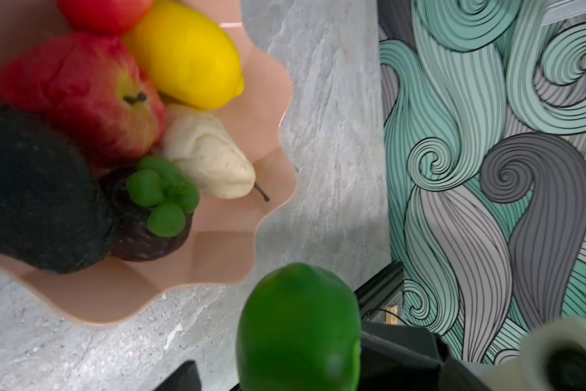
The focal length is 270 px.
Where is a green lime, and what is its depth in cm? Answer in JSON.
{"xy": [300, 322], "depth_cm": 9.1}
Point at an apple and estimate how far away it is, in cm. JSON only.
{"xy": [78, 81], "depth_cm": 13.9}
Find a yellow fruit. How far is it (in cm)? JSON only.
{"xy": [183, 50], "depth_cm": 18.7}
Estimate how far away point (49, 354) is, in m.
0.18
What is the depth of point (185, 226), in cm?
18.2
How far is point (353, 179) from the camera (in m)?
0.50
